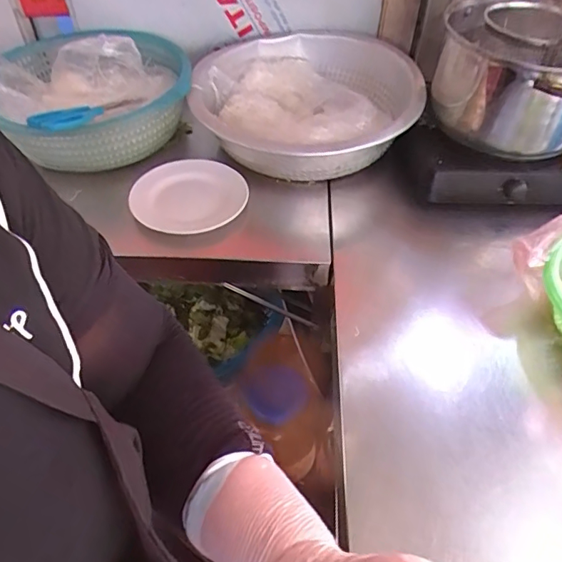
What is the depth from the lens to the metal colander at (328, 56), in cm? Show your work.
Edges: (187, 105), (425, 105)
Physical size across the view ~ 38.5 cm
Apparent size = 425 - 187 = 238 px
Focal length ~ 500 px
Depth = focal length * physical size / apparent size = 500 * 38.5 / 238 = 80.9 cm
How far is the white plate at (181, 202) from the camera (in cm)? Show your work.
Edges: (128, 197), (249, 197)
Physical size across the view ~ 17.5 cm
Apparent size = 249 - 128 = 121 px
Depth = focal length * physical size / apparent size = 500 * 17.5 / 121 = 72.3 cm
